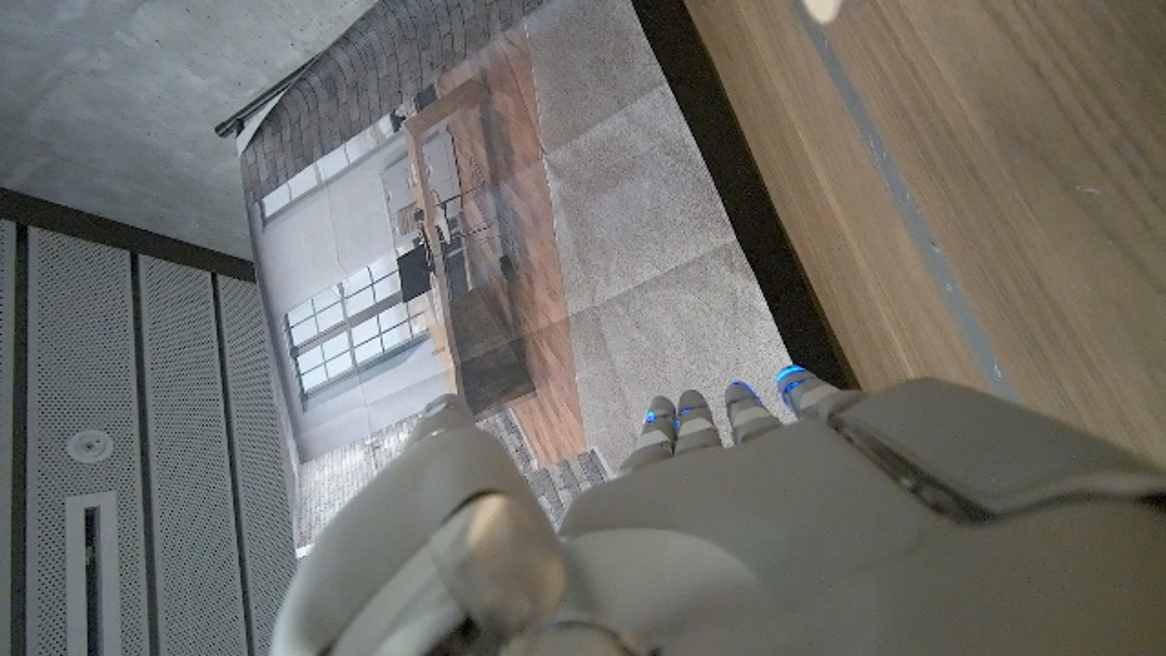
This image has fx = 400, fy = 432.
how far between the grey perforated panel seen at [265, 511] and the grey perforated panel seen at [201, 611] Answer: approximately 0.24 metres
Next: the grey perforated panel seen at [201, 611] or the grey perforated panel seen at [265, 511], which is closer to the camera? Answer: the grey perforated panel seen at [201, 611]
